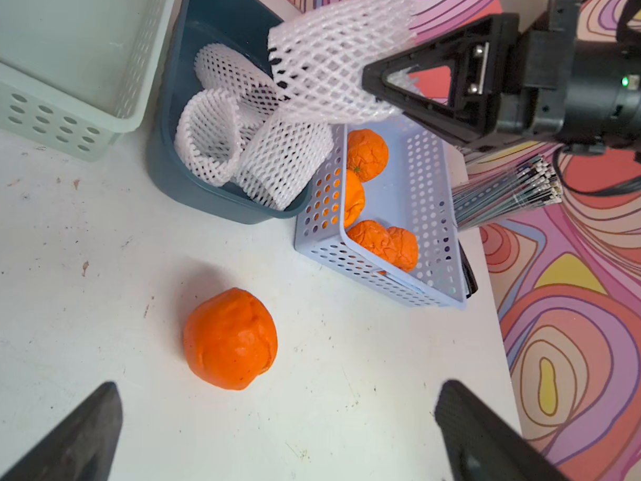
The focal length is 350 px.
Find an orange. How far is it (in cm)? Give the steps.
Location: (230, 333)
Opposite edges: (201, 304), (257, 375)
Apparent size = sqrt((257 - 201)^2 + (375 - 304)^2) = 90 px
Actual size ≈ 6.7 cm
Distance = focal length * actual size / apparent size = 350 * 6.7 / 90 = 26.1 cm
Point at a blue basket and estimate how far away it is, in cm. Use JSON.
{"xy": [409, 198], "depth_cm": 61.3}
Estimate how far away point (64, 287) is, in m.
0.252
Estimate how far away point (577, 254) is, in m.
0.699
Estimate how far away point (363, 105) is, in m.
0.250
